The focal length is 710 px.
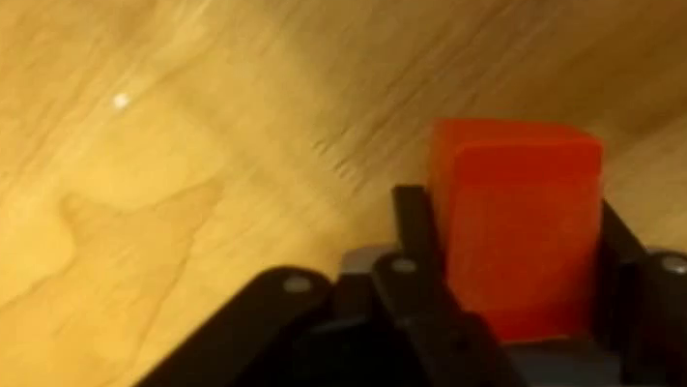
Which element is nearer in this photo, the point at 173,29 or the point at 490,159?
the point at 490,159

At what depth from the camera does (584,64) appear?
20.0 cm

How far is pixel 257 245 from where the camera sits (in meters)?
0.251

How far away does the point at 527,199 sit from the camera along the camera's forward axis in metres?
0.139

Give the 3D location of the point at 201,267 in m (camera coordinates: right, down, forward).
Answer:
(-0.051, 0.027, 0.260)

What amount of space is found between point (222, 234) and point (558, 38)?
0.428 feet

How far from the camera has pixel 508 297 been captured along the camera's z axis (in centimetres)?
14.1

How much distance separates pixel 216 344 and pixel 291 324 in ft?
0.038

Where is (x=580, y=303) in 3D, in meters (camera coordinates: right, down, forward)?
(0.048, 0.022, 0.143)

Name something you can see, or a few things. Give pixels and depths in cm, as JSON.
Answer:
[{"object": "red block", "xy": [527, 237], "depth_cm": 14.0}]

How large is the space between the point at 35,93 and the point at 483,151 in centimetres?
17.1

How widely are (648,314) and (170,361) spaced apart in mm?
79

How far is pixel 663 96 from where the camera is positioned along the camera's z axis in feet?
0.653

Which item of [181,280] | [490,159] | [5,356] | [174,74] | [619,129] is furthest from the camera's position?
[5,356]

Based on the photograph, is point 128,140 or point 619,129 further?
point 128,140

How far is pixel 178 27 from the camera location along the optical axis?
222mm

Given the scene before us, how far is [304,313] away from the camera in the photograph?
0.369 feet

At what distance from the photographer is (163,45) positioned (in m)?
0.226
